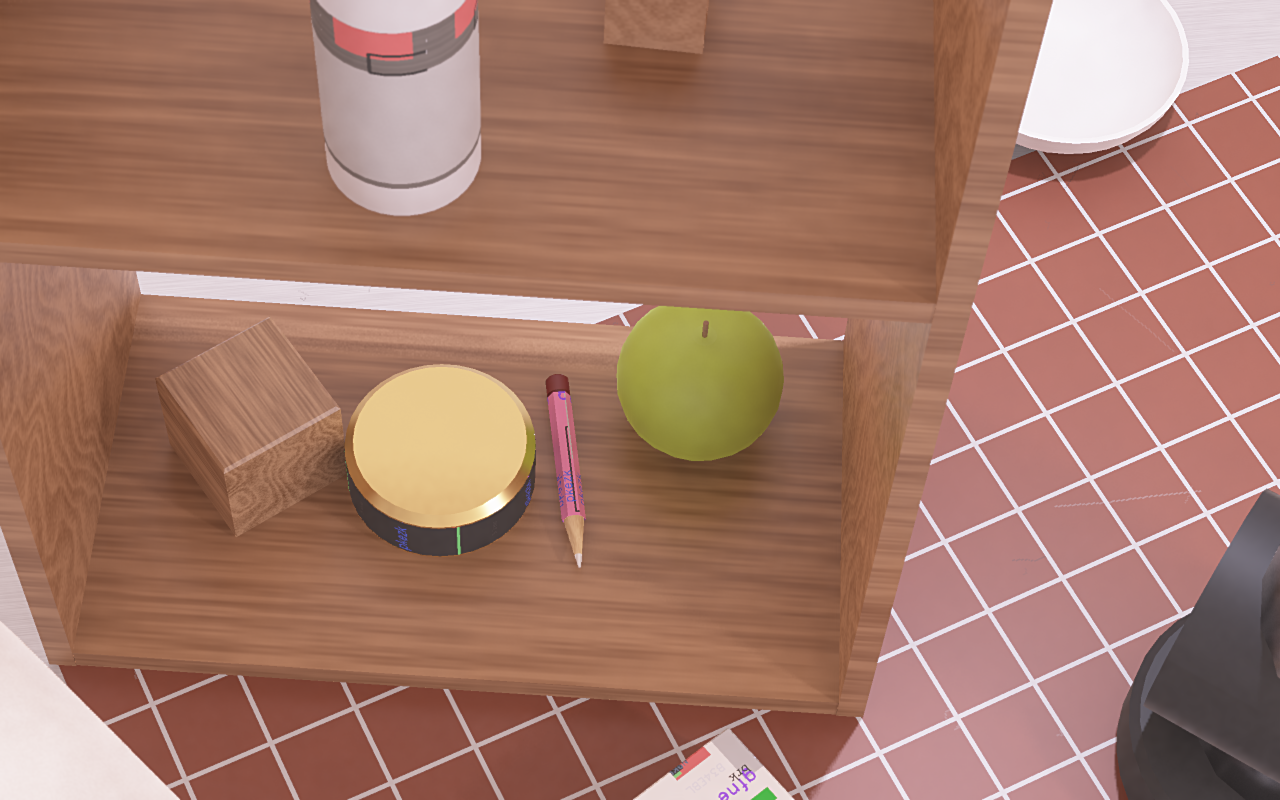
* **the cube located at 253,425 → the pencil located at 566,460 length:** 14.5 cm
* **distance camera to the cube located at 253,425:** 110.9 cm
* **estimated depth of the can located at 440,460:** 113.1 cm
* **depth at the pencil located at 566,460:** 116.2 cm
